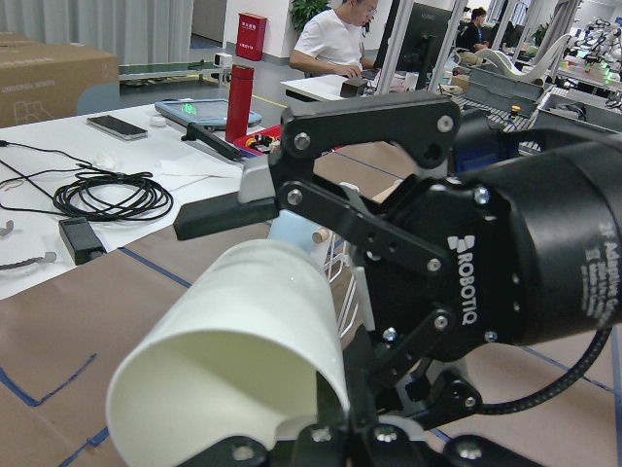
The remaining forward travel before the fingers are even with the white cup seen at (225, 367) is 0.03 m.
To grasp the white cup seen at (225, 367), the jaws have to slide left.
